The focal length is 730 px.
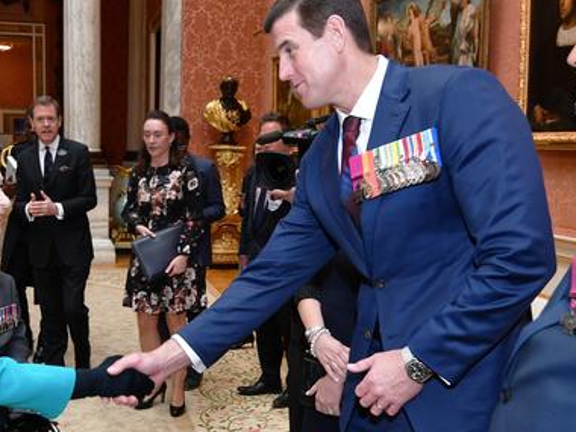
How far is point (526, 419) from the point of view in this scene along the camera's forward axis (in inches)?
45.6

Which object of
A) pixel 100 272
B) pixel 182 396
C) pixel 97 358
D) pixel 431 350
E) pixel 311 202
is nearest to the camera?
pixel 431 350

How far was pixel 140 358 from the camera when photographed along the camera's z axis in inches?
76.4

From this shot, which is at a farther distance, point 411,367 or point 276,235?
point 276,235

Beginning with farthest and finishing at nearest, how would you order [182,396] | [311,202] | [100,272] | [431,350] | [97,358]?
[100,272] > [97,358] > [182,396] > [311,202] > [431,350]

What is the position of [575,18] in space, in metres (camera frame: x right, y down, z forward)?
(1.55, -1.07, 4.05)

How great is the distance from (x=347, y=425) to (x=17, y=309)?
1.20m

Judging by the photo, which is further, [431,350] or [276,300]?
[276,300]

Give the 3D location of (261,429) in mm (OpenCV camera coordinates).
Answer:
(-151, 1216, 4157)

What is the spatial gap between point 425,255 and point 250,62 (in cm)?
812

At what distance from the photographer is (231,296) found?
6.63 ft

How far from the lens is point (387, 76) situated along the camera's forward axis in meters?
1.75

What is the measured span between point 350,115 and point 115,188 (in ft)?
31.3

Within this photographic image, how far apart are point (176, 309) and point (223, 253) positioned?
15.7ft

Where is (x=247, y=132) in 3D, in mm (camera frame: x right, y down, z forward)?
(-520, -1074, 9471)

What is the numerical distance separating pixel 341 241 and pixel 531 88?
121 inches

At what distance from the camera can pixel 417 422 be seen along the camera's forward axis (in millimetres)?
1609

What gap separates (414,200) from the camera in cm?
164

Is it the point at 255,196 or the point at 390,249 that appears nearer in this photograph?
the point at 390,249

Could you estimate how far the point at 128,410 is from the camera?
4.35m

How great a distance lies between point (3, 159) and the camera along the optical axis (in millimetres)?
5720

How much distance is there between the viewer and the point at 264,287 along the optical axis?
2.01 metres

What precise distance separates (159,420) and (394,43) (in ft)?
12.2
